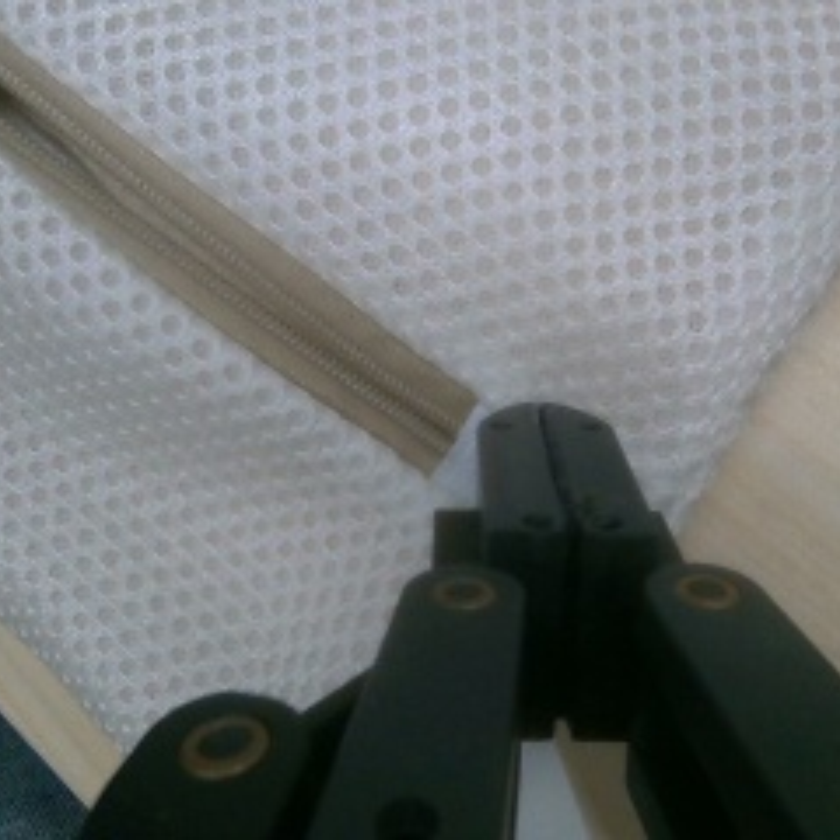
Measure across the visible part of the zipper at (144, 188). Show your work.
Real size ≈ 1.3 cm
Opposite edges: (110, 235), (164, 162)
Apparent size = √((164 - 110)² + (235 - 162)²) = 91 px
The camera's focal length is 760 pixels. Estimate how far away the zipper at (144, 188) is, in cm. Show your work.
Distance from the camera = focal length × real size / apparent size = 760 × 1.3 / 91 = 10.9 cm
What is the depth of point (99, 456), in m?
0.12
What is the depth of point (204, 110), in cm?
10.7
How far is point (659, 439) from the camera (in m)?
0.10
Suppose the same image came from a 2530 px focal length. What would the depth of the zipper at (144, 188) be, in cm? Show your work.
Distance from the camera = focal length × real size / apparent size = 2530 × 1.3 / 91 = 36.1 cm
